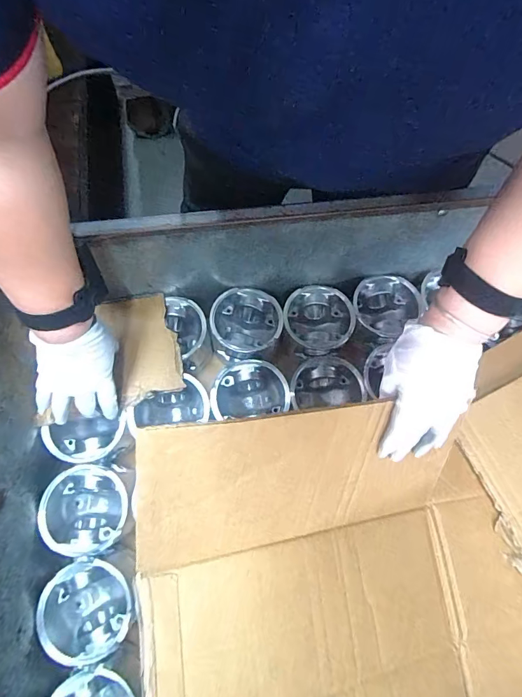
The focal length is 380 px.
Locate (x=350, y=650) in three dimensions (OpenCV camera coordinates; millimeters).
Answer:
(101, 341, 426)

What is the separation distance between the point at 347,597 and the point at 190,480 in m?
0.267

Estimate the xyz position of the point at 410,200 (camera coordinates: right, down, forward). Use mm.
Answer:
(193, -191, 485)

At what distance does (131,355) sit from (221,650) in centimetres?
37.7

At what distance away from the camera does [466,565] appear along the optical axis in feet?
1.624

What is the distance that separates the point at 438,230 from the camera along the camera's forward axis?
21.39 inches

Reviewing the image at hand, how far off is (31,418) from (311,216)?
459mm

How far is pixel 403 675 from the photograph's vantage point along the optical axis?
1.438ft

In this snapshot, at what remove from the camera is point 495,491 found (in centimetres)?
50.4

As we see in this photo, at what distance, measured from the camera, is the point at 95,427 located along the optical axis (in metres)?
0.591

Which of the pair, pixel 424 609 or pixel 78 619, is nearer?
pixel 424 609

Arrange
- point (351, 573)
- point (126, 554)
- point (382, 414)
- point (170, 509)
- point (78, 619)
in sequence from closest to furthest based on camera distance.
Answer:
point (170, 509) < point (382, 414) < point (351, 573) < point (78, 619) < point (126, 554)

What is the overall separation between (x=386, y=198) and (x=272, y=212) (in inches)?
5.73

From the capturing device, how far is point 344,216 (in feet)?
1.565

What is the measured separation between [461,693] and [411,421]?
0.367m

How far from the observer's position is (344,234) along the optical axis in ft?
1.690

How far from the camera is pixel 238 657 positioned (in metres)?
0.392

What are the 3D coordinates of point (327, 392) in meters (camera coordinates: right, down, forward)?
(0.111, 0.073, 0.628)

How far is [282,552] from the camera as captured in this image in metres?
0.431

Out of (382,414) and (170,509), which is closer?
(170,509)

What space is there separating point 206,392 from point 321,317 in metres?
0.245

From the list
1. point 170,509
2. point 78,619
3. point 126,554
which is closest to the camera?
point 170,509

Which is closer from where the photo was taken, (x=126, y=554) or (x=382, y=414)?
(x=382, y=414)
